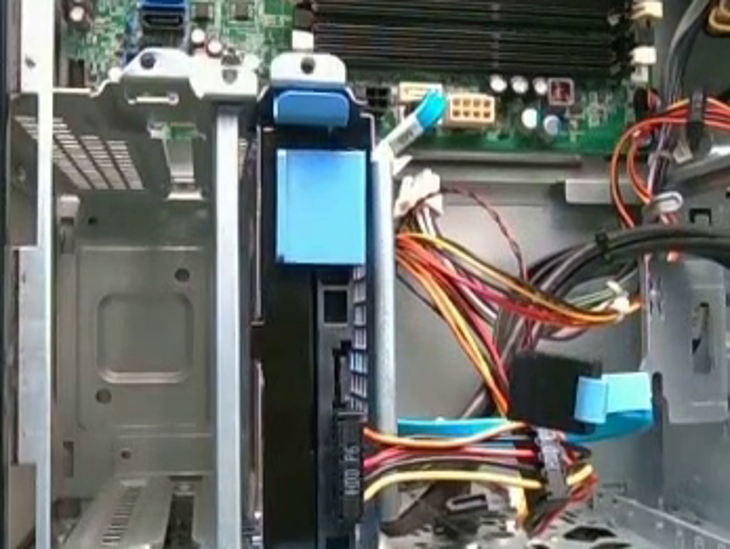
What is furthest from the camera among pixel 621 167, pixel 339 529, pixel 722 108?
pixel 621 167

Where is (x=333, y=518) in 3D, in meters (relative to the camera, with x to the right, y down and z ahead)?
(-0.007, 0.056, 0.189)

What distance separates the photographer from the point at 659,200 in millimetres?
326

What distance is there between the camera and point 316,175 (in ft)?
0.62

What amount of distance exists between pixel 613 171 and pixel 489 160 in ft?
0.17

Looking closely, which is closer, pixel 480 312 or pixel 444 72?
pixel 480 312

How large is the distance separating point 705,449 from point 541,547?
8.1 cm

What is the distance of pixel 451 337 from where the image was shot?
35.3 cm

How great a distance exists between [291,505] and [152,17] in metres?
0.21

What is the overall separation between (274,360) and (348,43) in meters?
0.18

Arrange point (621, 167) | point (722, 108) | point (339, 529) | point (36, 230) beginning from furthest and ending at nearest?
point (621, 167) → point (722, 108) → point (339, 529) → point (36, 230)

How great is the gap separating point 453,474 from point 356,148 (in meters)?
0.08

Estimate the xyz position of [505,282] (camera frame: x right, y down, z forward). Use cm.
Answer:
(4.6, 0.3, 27.7)

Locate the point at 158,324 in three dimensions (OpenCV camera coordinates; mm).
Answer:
(-83, 20, 330)

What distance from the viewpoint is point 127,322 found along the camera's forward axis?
0.33 meters

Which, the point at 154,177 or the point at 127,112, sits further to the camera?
the point at 154,177

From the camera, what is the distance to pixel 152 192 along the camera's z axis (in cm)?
31.9

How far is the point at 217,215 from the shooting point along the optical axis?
7.42 inches

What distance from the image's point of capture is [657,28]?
369 mm

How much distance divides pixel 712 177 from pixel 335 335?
0.635 ft

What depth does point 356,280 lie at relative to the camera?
0.637ft

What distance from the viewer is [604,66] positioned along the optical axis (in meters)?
0.35
